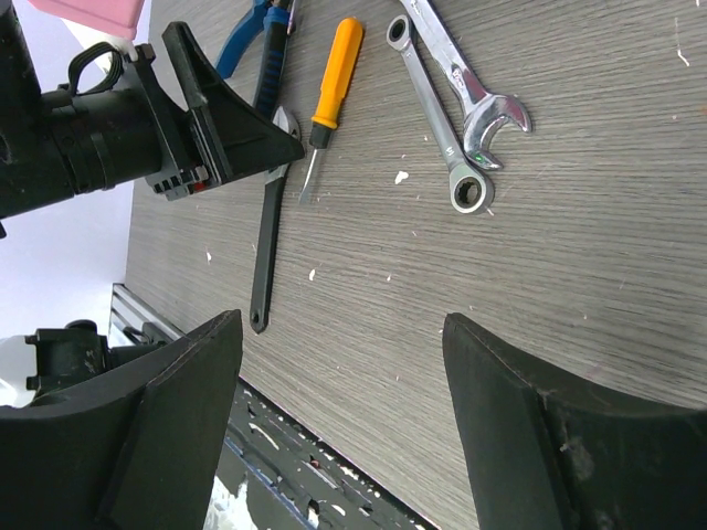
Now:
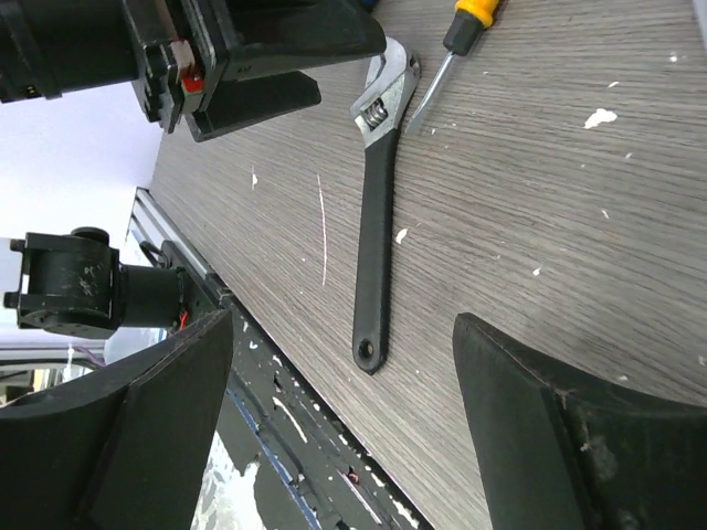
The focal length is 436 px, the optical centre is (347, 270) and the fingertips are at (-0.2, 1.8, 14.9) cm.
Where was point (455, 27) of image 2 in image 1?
[314, 132]
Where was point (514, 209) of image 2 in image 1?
[370, 241]
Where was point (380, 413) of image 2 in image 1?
[322, 406]
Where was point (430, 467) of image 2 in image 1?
[357, 432]
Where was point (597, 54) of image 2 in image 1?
[392, 139]
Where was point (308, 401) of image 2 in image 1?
[274, 416]
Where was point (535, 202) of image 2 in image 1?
[379, 234]
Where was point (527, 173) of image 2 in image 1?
[372, 217]
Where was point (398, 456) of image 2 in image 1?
[337, 432]
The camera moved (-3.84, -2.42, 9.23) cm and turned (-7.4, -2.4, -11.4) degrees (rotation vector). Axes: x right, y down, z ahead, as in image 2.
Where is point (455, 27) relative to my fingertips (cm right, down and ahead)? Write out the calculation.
Same point in image 1: (314, 132)
Lens distortion: small
Corrected for the turn = (314, 132) rotated by (7.4, 2.4, 11.4) degrees = (366, 65)
Parallax in x = 366 - 455 = -89 px
Pixels from centre = 366 - 347 = 19 px
Depth = (focal length · move right - pixels from centre · move ahead) / parallax = (436 · (-3.84) - 19 · 9.23) / (-89) = (-1674.24 - 175.37) / (-89) = -1849.61 / (-89) = 20.8 cm
Right of the camera ≈ 5.2 cm
Down from the camera ≈ -11.8 cm
Offset = (right, down, depth) - fingertips = (5.2, -11.8, 20.8) - (-0.2, 1.8, 14.9) = (5.4, -13.6, 5.9) cm
Between the fingers? no
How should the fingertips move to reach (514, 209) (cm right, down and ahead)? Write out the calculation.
Same point in image 1: (370, 241)
Lens distortion: small
Corrected for the turn = (370, 241) rotated by (7.4, 2.4, 11.4) degrees = (400, 191)
Parallax in x = 400 - 514 = -114 px
Pixels from centre = 400 - 347 = 53 px
Depth = (focal length · move right - pixels from centre · move ahead) / parallax = (436 · (-3.84) - 53 · 9.23) / (-114) = (-1674.24 - 489.19) / (-114) = -2163.43 / (-114) = 19.0 cm
Right of the camera = (x - centre x) · depth / focal length = (514 - 347) · 19.0 / 436 = 7.3 cm
Down from the camera = (y - centre y) · depth / focal length = (209 - 270) · 19.0 / 436 = -2.7 cm
Offset = (right, down, depth) - fingertips = (7.3, -2.7, 19.0) - (-0.2, 1.8, 14.9) = (7.5, -4.5, 4.1) cm
Between the fingers? no
